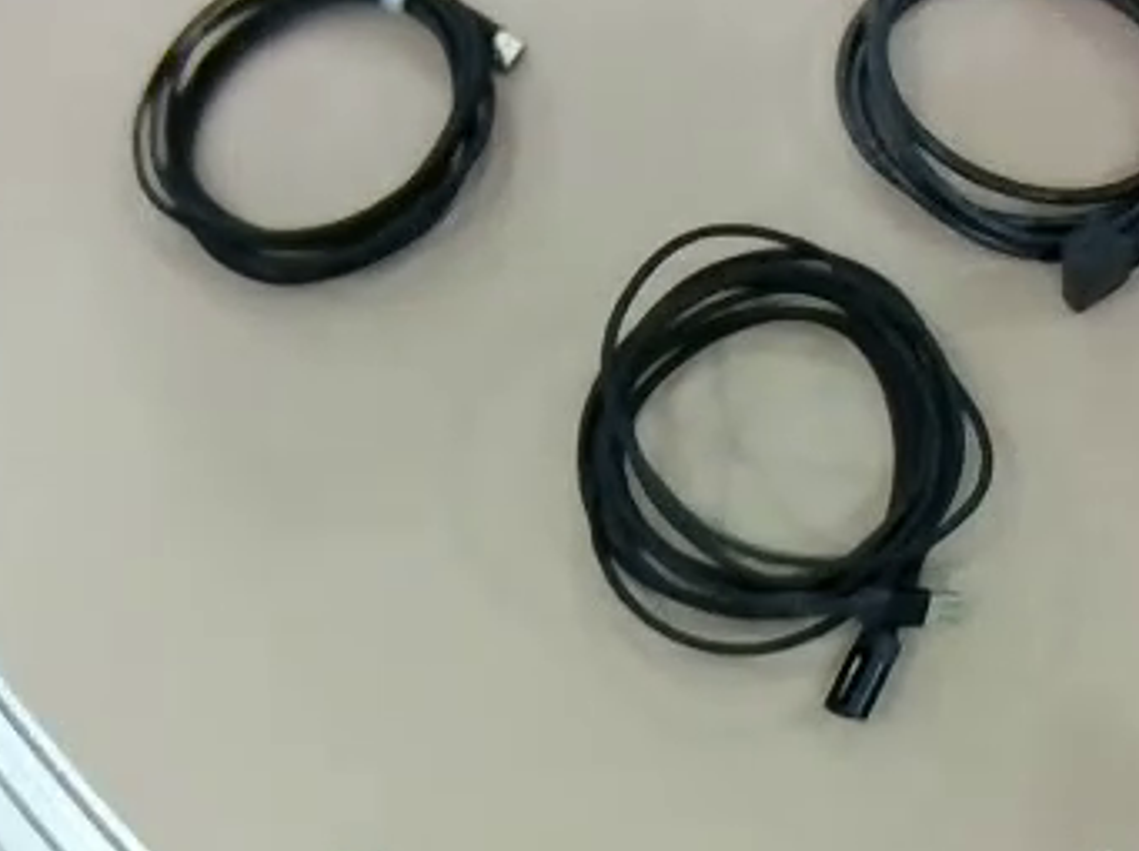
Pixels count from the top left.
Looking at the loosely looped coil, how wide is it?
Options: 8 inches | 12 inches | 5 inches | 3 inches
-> 5 inches
